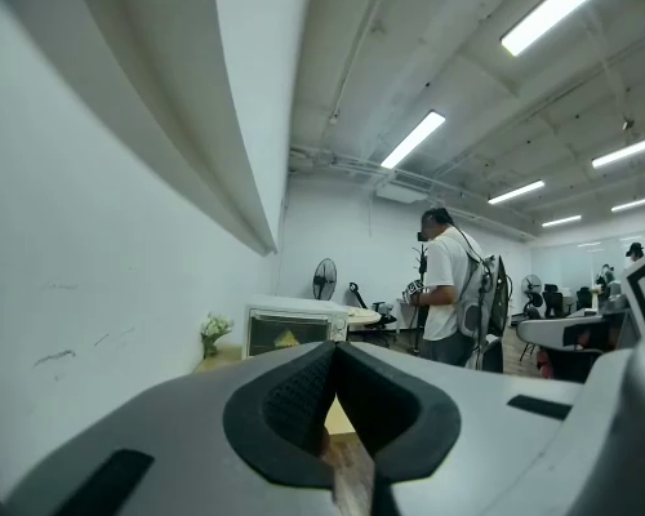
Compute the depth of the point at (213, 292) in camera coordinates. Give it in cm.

82.8 centimetres

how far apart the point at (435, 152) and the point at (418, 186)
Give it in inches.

27.3 inches

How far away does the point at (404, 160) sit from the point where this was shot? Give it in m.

3.233 metres

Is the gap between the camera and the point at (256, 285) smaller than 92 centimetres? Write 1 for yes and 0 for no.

0

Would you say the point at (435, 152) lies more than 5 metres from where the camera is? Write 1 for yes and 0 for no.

0

